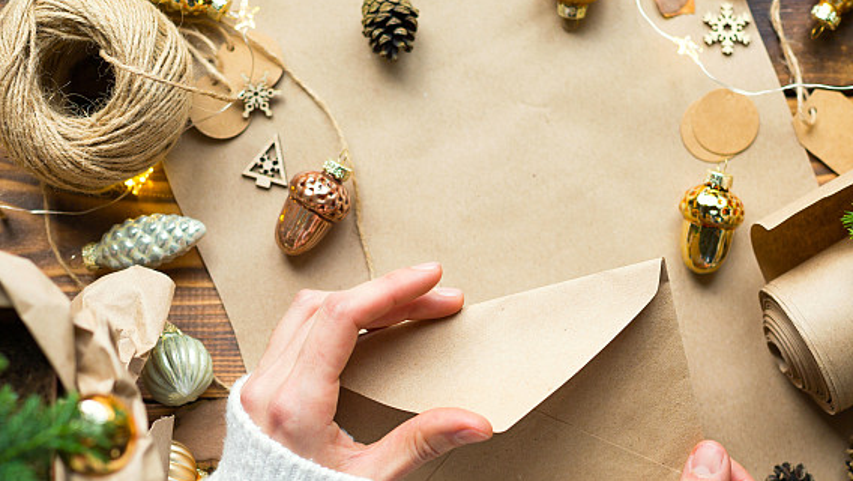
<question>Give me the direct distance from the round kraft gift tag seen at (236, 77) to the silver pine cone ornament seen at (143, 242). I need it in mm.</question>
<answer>Somewhere around 116 mm.</answer>
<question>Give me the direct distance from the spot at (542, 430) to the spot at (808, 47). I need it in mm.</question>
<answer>Somewhere around 285 mm.</answer>
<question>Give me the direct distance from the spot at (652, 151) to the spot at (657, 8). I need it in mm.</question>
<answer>Somewhere around 88 mm.</answer>
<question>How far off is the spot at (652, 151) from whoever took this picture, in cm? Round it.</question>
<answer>The camera is 64 cm from the spot at (652, 151).</answer>
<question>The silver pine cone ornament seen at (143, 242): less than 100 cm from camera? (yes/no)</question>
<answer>yes</answer>
